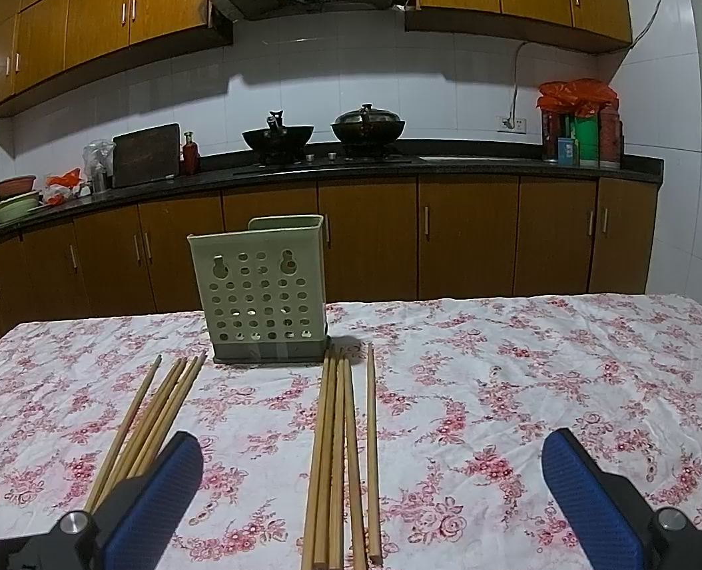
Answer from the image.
(1) Estimate depth: the spot at pixel (x=54, y=366). A rough figure will do.
Solution: 43 centimeters
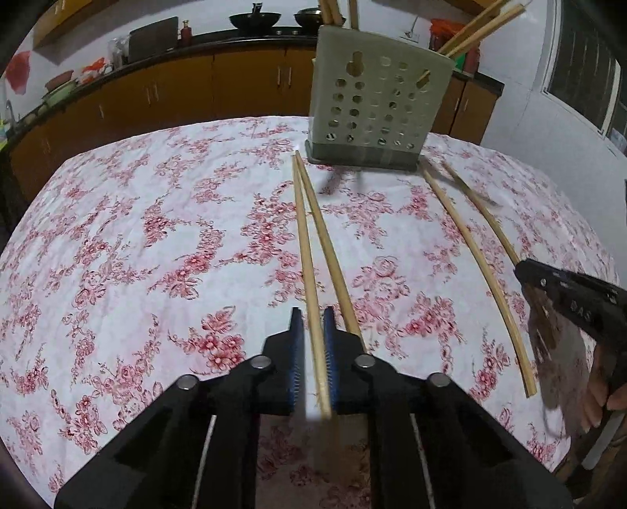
(2) Estimate depth: the spot at pixel (x=106, y=261). A rough figure will do.
Solution: 14 centimeters
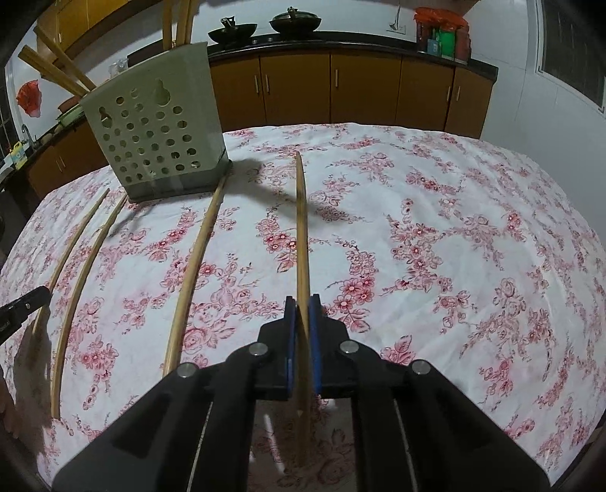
(3) Estimate depth: the spot at pixel (x=264, y=48). A rough figure will do.
Solution: 88 centimeters
